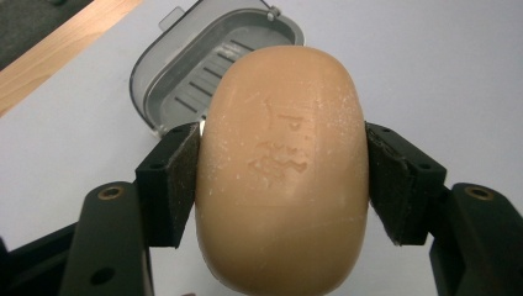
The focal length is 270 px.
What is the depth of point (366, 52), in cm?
24.4
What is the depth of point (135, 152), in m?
0.219
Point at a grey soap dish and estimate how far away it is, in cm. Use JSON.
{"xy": [223, 27], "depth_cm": 20.7}
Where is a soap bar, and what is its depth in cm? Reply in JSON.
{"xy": [281, 180], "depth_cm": 7.7}
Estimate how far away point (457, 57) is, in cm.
24.2
